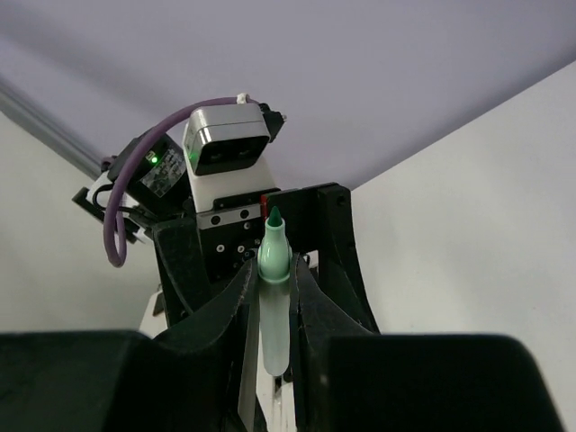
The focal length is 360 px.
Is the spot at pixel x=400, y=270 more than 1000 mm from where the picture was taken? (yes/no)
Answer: No
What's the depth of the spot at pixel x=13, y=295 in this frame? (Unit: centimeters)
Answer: 107.8 cm
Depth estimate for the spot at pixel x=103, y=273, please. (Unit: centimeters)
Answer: 106.7 cm
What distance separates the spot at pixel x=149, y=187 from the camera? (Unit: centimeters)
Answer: 26.3 cm
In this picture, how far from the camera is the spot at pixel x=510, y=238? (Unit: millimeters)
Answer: 453 mm
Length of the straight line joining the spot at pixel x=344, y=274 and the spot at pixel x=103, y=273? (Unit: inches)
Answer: 40.6 in
